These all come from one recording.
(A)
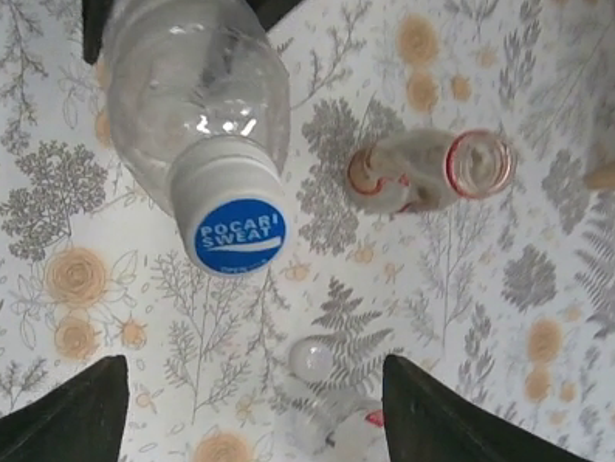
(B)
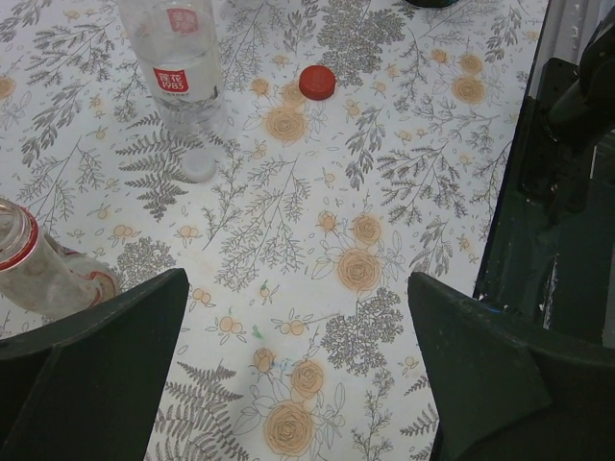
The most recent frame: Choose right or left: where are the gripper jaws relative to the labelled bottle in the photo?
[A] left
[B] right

[B]

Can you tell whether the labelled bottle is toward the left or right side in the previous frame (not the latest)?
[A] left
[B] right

[A]

